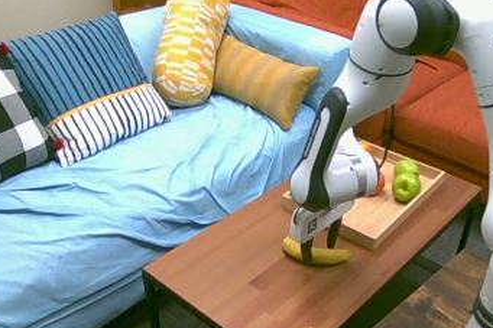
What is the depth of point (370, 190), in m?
1.131
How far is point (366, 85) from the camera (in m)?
0.961
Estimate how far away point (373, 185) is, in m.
1.126
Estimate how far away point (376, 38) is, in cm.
91.6
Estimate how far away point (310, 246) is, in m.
1.286
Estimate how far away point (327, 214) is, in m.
1.276
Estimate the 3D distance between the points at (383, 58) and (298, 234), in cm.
44.4
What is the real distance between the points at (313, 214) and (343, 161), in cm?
16.8
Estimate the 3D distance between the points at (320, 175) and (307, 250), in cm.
29.4
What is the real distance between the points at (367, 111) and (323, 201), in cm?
18.9
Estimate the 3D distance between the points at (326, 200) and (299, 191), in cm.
5.7
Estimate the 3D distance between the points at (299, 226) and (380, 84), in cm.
38.0
